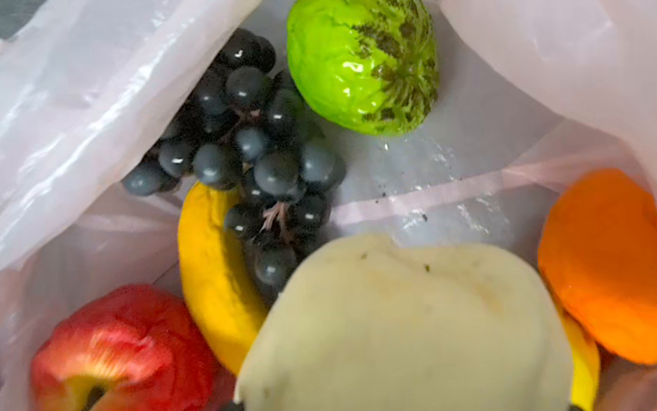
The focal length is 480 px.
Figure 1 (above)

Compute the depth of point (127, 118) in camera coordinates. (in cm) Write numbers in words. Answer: Eighteen centimetres
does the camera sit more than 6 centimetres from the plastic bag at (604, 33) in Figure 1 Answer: Yes
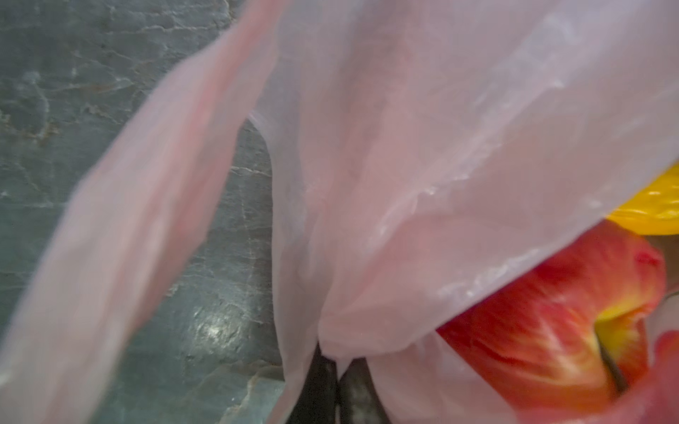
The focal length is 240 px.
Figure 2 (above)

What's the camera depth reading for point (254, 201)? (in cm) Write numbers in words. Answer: Eleven centimetres
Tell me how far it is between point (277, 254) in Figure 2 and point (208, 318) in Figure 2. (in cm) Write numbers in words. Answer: Four centimetres
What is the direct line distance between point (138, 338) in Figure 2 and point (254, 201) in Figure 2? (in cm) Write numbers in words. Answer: Seven centimetres
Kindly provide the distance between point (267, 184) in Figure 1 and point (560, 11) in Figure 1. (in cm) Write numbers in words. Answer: Thirteen centimetres
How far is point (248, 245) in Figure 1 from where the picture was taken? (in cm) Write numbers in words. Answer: Twenty-six centimetres
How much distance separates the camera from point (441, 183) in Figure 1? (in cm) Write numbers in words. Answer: Twenty-four centimetres
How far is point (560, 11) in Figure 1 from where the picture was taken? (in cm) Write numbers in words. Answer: Twelve centimetres
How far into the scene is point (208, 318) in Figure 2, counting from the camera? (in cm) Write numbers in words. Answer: Ten centimetres
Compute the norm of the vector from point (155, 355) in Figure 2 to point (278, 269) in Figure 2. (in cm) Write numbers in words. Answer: Six centimetres
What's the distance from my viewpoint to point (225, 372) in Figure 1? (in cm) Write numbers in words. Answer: Twenty-five centimetres
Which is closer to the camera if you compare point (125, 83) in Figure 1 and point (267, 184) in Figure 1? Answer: Point (125, 83) in Figure 1
